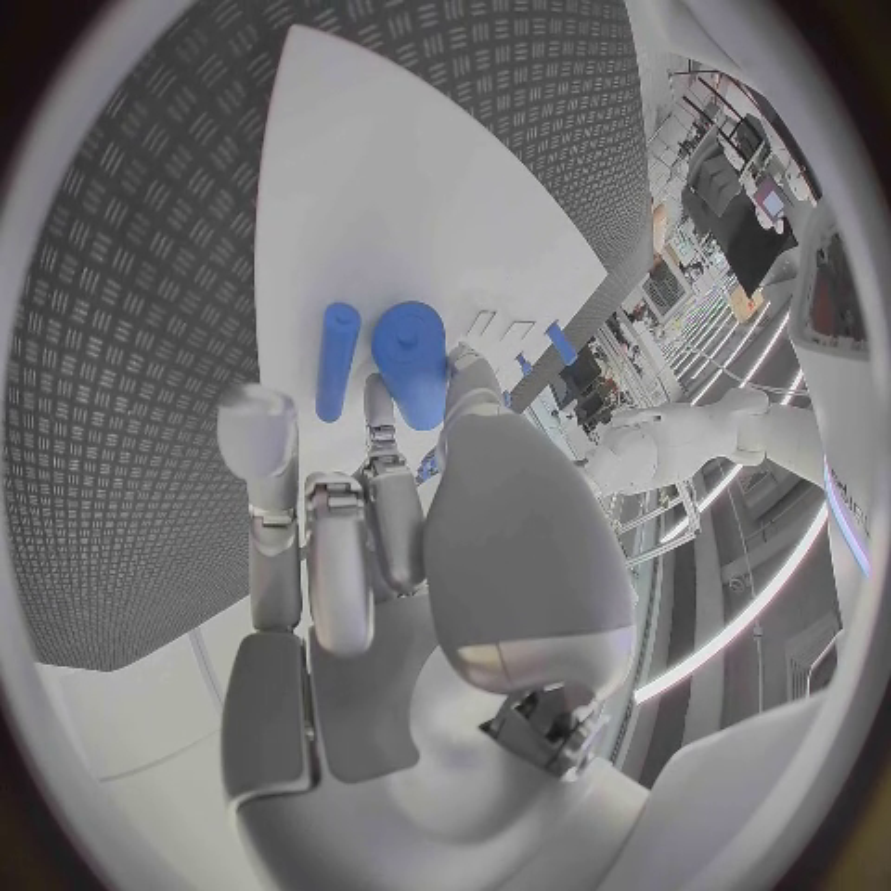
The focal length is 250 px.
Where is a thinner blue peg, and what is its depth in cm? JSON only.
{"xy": [336, 362], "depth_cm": 8.9}
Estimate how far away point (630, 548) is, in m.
1.821
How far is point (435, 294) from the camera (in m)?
0.117
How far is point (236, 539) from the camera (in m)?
0.175
